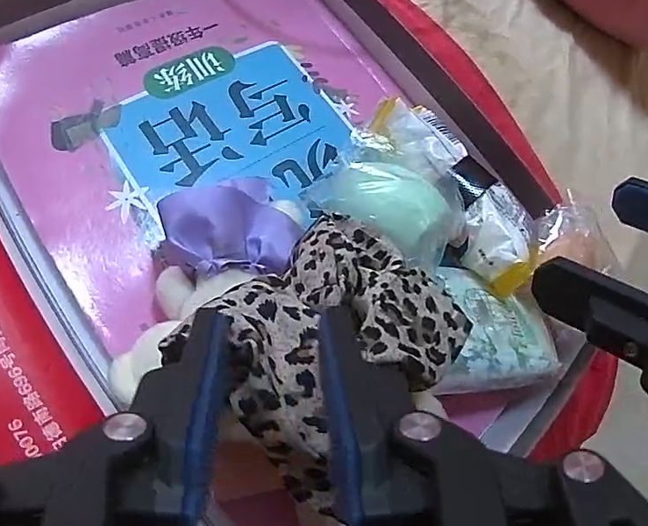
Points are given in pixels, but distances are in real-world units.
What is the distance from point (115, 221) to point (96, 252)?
1.6 cm

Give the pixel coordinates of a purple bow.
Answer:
[226, 231]

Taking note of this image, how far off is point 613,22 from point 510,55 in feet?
0.477

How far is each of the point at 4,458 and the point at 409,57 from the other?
0.273 meters

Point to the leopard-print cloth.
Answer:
[353, 301]

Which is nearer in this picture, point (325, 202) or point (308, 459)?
point (308, 459)

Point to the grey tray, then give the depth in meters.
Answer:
(363,1), 0.286 meters

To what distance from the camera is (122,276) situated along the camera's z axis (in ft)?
0.683

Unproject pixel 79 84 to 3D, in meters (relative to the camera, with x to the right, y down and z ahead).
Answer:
(-0.116, -0.083, 0.227)

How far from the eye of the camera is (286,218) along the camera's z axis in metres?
0.210

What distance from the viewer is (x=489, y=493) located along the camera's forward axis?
6.9 cm

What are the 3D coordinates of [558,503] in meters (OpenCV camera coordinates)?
(0.035, 0.037, 0.070)

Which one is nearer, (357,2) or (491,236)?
(491,236)

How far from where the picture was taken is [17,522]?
0.066 metres

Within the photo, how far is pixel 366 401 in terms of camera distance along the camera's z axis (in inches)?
3.66

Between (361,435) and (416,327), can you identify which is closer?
(361,435)

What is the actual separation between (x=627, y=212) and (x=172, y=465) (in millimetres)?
186

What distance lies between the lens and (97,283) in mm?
204

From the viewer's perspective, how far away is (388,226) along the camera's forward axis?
0.204 m

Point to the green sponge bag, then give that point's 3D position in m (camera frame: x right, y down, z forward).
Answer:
(384,200), at (0.024, -0.024, 0.209)

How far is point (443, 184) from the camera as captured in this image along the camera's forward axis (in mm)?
235
